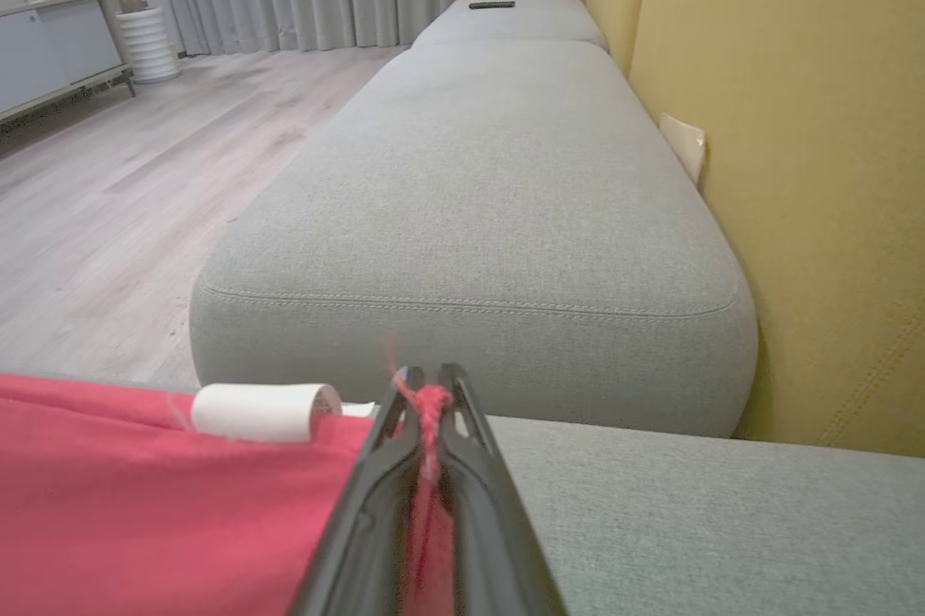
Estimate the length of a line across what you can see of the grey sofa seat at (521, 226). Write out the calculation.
Actual size ~ 50.7 cm
Endpoints: (254, 201), (728, 246)
Apparent size = sqrt((728 - 254)**2 + (246 - 201)**2) = 476 px
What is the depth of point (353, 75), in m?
2.500
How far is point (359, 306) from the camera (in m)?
0.424
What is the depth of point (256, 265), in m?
0.456
